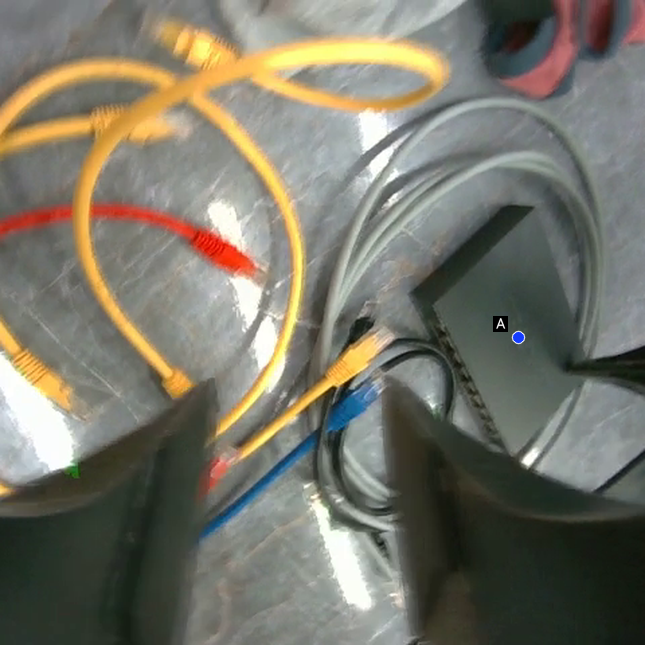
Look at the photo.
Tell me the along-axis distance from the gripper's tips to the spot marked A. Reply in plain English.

Depth-wise, along the approach, the spot marked A lies in front of the fingers by 14.2 cm.

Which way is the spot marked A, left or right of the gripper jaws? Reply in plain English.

To grasp the spot marked A, the jaws have to slide right.

